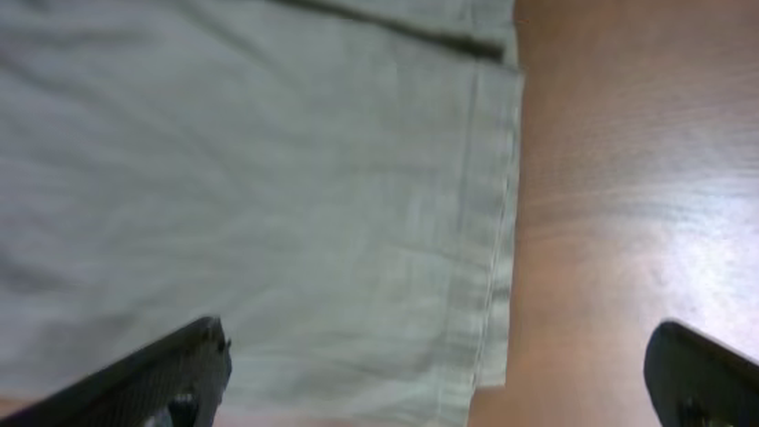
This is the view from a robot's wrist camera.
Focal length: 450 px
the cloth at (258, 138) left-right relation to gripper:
Left.
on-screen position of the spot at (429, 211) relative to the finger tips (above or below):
Above.
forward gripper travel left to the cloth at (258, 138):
0.146 meters.
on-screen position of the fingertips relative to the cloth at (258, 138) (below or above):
Below.
